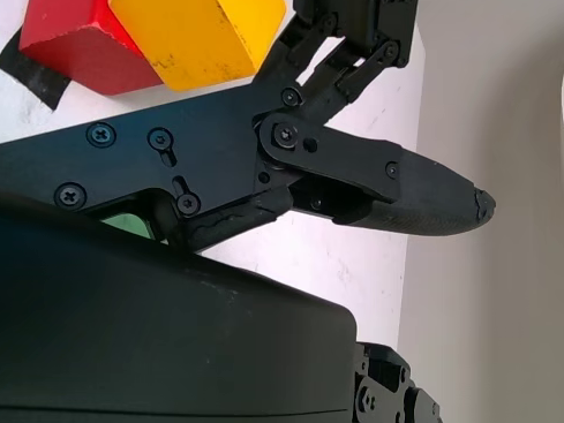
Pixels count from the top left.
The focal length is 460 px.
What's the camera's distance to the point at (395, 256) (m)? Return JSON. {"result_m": 0.687}
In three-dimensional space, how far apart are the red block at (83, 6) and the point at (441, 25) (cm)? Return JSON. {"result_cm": 137.6}
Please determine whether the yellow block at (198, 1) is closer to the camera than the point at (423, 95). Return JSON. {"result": true}
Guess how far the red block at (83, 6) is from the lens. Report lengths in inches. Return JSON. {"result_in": 7.1}
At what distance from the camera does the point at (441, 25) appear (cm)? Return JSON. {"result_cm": 133.6}
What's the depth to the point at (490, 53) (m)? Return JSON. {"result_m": 1.179}
